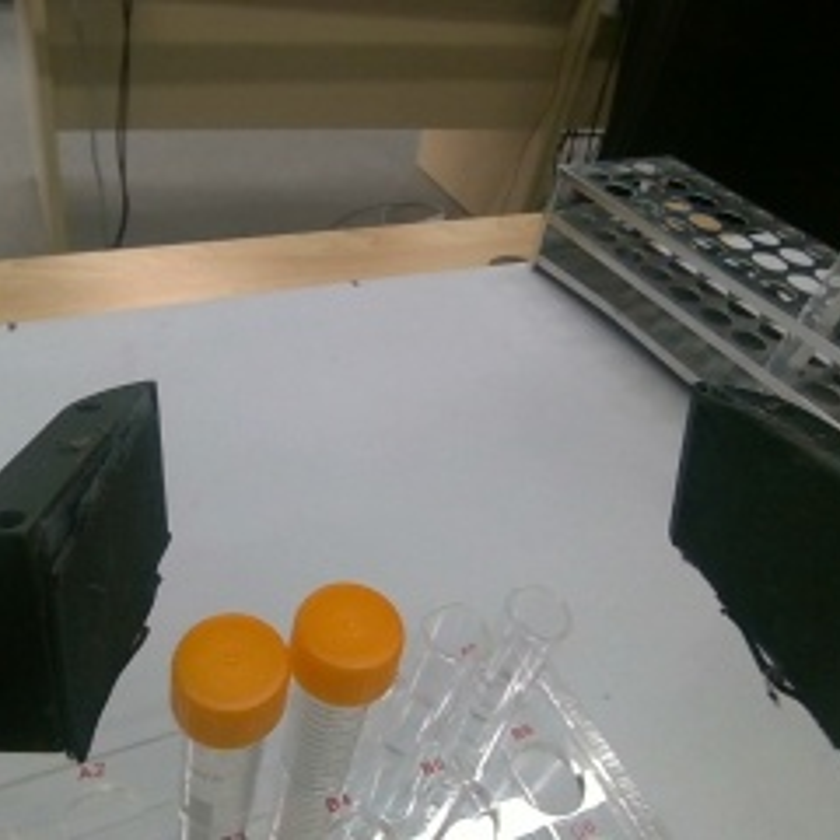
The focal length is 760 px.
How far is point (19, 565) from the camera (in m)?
0.065
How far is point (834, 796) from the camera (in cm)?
25.8
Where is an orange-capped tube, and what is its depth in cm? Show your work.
Pixel: (232, 666)
Opposite edges: (180, 726), (274, 726)
Size in the image = 274 − 180 = 94 px
Physical size ≈ 1.6 cm
Depth = focal length × physical size ÷ size in the image = 760 × 1.6 ÷ 94 = 12.9 cm
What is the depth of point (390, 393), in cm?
39.3
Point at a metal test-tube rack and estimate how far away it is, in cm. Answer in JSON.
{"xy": [673, 295], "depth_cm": 42.6}
